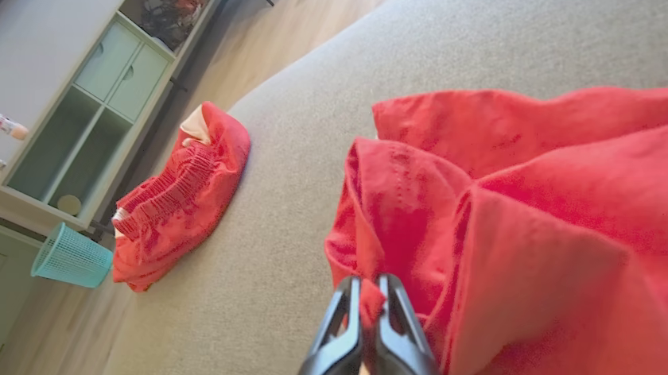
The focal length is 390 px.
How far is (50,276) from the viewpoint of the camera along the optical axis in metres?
1.688

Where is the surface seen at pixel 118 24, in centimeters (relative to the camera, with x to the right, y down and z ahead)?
(-104.4, -78.2, 211.1)

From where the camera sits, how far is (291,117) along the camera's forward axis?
1.124ft

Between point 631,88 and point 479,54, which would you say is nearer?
point 631,88

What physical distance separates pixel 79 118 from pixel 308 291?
2.191 metres

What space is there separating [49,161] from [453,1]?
84.37 inches

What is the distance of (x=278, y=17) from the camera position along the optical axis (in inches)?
77.52

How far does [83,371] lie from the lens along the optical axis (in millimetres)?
1399

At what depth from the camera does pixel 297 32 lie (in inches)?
66.74

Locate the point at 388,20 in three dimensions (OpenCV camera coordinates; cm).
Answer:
(4.2, -12.5, 31.7)

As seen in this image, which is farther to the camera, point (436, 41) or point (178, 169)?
point (178, 169)

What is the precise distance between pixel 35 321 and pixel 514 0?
265.2 centimetres

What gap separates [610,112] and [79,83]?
2.252 metres

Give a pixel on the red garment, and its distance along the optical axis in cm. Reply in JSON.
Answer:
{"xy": [648, 253], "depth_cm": 9.8}

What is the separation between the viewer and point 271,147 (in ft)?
1.109

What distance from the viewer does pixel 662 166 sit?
0.104 metres

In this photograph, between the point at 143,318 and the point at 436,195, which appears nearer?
the point at 436,195

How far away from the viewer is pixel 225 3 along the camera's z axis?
2.819m
